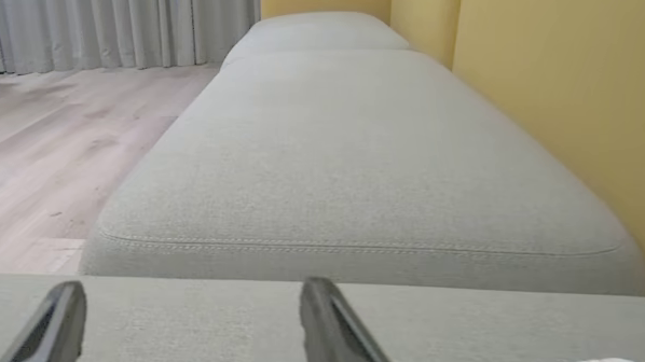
<question>Pixel <606, 162> and pixel <12, 60>: which is further from the camera?</question>
<answer>pixel <12, 60></answer>
<question>hey which is further back, pixel <238, 267> or pixel <180, 32></question>
<answer>pixel <180, 32></answer>
<question>Which one is closer up, pixel <10, 64> or pixel <641, 288>?</question>
<answer>pixel <641, 288></answer>
<question>Depth estimate for pixel <58, 142>, please. A rough figure will do.</question>
<answer>1.9 metres</answer>
